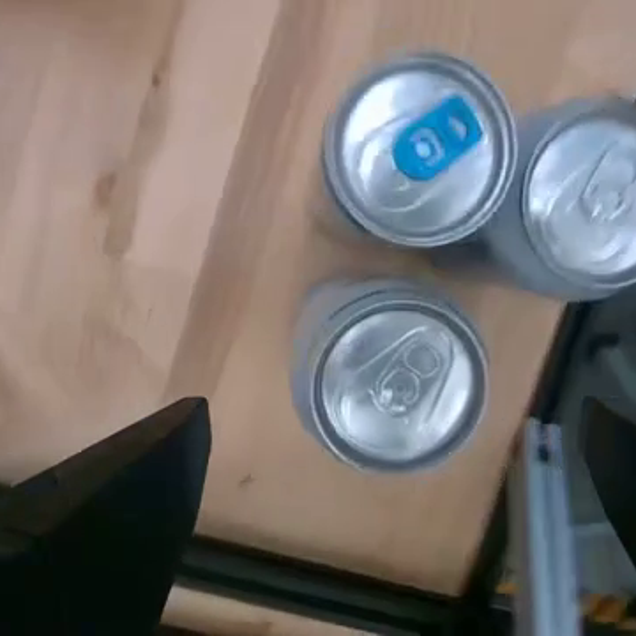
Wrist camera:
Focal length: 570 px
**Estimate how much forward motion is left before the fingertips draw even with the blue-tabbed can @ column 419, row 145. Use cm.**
about 6.1 cm

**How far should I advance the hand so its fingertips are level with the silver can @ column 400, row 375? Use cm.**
about 5.4 cm

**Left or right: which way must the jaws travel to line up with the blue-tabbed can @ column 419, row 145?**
right

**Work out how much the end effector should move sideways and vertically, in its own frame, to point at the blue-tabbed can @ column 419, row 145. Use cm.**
1.0 cm to the right, then 4.8 cm up

